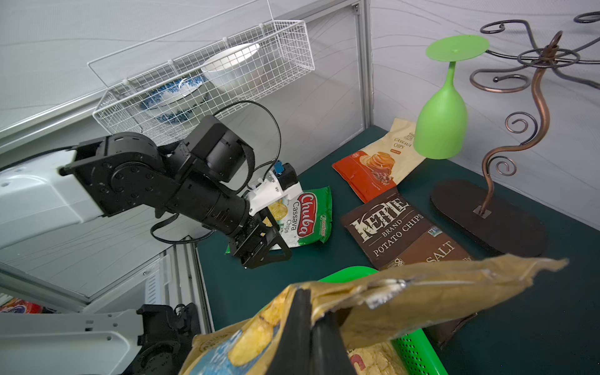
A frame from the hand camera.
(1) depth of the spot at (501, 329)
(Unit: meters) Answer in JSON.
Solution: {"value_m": 0.348}
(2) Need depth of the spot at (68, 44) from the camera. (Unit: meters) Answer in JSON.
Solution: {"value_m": 0.349}
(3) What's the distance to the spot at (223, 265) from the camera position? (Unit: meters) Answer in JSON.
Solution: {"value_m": 0.559}
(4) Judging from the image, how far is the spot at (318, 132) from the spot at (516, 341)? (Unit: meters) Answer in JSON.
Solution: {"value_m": 0.631}
